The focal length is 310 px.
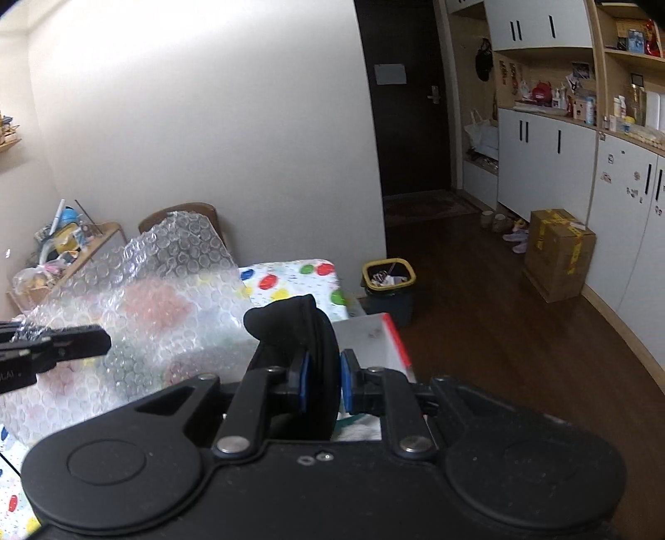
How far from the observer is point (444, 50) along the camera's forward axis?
2096mm

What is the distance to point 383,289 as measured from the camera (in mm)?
1350

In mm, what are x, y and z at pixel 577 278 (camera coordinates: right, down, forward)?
(1407, -29, 1313)

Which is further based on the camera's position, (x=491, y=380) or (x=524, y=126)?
(x=524, y=126)

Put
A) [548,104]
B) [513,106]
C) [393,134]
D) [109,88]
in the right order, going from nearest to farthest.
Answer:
[109,88]
[548,104]
[513,106]
[393,134]

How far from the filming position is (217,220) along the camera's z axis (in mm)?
1224

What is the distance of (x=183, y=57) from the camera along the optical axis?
3.044ft

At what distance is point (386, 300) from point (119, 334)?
50.95 inches

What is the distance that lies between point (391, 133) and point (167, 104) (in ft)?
6.99

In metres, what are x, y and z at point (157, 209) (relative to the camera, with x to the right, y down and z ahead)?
(-0.788, -0.348, 1.275)

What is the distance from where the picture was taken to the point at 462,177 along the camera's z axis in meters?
2.75

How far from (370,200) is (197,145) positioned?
0.81 metres

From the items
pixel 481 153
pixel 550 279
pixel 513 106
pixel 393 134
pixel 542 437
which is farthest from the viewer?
pixel 393 134

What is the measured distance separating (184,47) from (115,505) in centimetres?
144.5

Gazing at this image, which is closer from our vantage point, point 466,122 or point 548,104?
point 548,104

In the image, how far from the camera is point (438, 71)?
228.3 centimetres

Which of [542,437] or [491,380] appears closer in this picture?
[542,437]

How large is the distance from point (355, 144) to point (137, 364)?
1252mm

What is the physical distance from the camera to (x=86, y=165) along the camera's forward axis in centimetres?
109.2

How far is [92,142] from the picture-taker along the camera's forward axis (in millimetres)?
1041

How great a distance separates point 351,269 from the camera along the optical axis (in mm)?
1556

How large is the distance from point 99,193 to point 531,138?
100.28 inches

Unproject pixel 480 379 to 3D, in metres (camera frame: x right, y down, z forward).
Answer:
(0.657, 0.407, 1.158)
